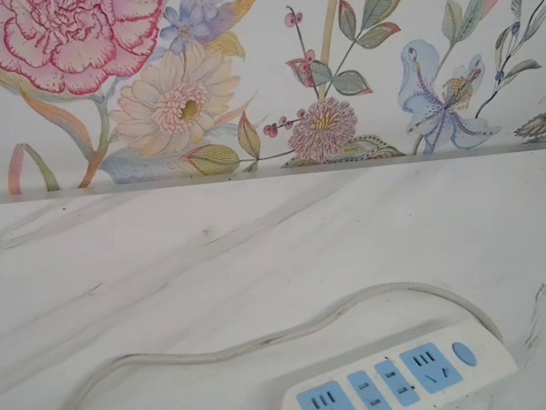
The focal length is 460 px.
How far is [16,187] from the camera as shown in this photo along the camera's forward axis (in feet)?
1.544

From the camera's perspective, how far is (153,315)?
361 mm

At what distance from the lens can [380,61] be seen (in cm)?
57.4

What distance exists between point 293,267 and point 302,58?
22.5cm

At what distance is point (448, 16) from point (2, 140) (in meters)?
0.507

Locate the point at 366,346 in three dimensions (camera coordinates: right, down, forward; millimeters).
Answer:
(75, 110, 378)

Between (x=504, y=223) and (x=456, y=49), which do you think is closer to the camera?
(x=504, y=223)

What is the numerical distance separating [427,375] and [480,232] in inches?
9.62

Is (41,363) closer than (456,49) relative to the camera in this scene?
Yes

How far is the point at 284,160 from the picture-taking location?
0.598 meters

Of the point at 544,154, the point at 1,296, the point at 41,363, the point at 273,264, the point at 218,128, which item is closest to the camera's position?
the point at 41,363

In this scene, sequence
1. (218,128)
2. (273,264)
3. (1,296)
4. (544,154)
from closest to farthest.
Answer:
1. (1,296)
2. (273,264)
3. (218,128)
4. (544,154)

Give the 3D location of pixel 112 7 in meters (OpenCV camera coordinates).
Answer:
(-0.147, -0.165, 0.423)

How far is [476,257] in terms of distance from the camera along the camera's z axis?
0.496m

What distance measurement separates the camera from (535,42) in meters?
0.659

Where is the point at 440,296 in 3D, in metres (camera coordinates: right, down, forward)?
(0.152, 0.081, 0.440)

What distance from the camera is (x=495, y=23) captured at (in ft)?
2.014

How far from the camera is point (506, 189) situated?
2.005 ft

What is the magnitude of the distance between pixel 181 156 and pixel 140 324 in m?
0.230

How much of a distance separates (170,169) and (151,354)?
250 millimetres

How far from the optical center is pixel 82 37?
424 millimetres

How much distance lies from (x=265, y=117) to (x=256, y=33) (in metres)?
0.091
